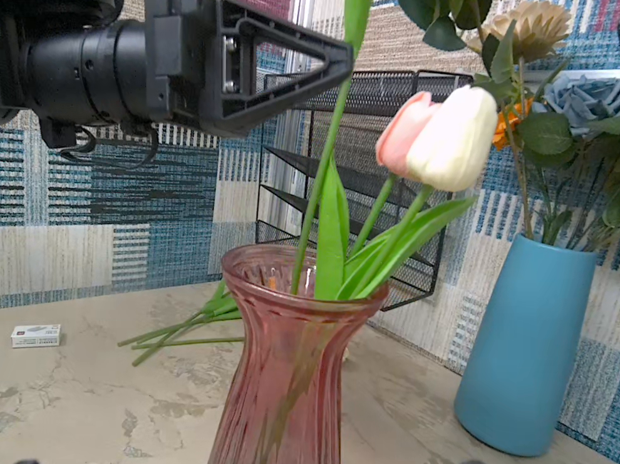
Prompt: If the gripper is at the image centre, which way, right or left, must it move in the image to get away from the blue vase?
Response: left

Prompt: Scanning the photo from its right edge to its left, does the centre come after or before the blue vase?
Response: after

